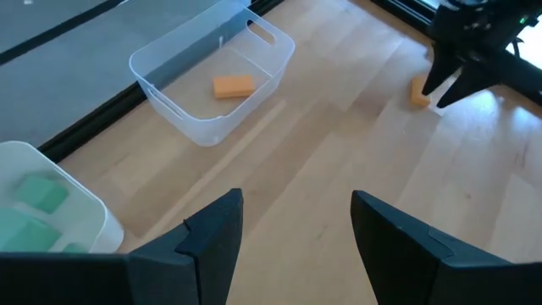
I'd like the distance from the camera to the spot at pixel (x=207, y=281). Give it in cm. Roughly is fine. Number only.
=> 7
what is distance of the spot at pixel (x=2, y=187) to the camera
Give it in cm. Roughly is fine. Number only.
=> 28
The spot at pixel (x=207, y=97) nearer to the lens than the spot at pixel (x=117, y=219)?
=> No
Relative to the camera, is the spot at pixel (x=344, y=36) farther off than the spot at pixel (x=110, y=241)?
=> Yes
